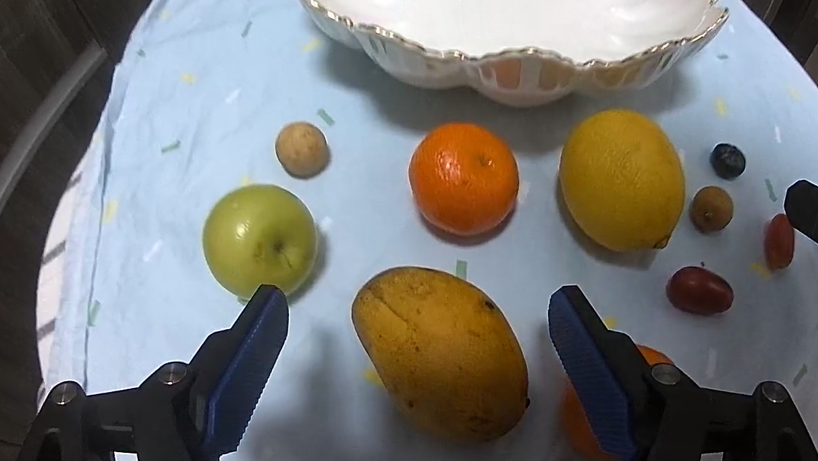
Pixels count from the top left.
Input: In a pixel editor, which arrow, right or left, would you hold to drag a marker placed on the lemon @ column 621, row 178 over to the mandarin @ column 464, row 178?
Output: Left
Input: If the green apple @ column 258, row 239 slides left in the image, does the sideways gap between it and the yellow mango @ column 443, row 351 get smaller?
Output: No
Input: Which way does the mandarin @ column 464, row 178 slide in the picture if it's pulled toward the lemon @ column 621, row 178, left or right?
Output: Right
Input: If this photo were rotated 90 degrees counterclockwise, would the green apple @ column 258, row 239 be below or above the yellow mango @ column 443, row 351?
Output: Below
